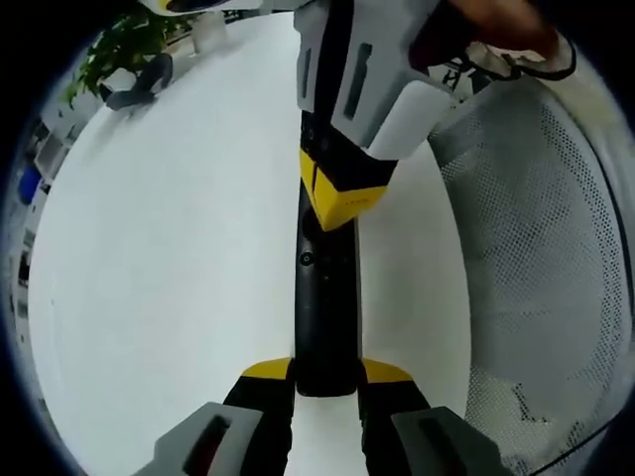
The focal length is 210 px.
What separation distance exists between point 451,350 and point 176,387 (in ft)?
0.726

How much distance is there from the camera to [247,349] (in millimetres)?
124

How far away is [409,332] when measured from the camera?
0.435 ft

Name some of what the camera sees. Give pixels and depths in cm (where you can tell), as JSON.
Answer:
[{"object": "remote", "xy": [325, 307], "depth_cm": 10.8}, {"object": "mesh chair", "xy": [547, 279]}, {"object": "plant", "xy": [124, 46]}, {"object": "white table", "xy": [170, 258], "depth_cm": 13.7}]

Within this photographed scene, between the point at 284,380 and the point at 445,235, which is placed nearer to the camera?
the point at 284,380

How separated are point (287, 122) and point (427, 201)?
0.506 feet

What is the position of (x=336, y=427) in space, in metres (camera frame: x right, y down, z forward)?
(0.006, 0.125, 0.111)

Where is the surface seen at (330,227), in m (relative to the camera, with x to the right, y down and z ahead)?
(0.002, -0.014, 0.112)

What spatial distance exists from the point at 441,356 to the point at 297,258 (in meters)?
0.127

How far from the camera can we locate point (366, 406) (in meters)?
0.064

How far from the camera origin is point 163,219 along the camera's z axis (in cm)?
14.5

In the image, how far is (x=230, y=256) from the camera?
141 mm

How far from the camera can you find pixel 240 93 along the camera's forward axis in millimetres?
197

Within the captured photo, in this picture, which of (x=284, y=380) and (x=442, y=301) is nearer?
(x=284, y=380)

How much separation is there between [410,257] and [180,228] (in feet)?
0.613

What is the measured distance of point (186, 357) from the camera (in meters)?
0.118

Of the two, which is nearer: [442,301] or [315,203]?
[315,203]

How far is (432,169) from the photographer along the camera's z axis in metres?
0.173
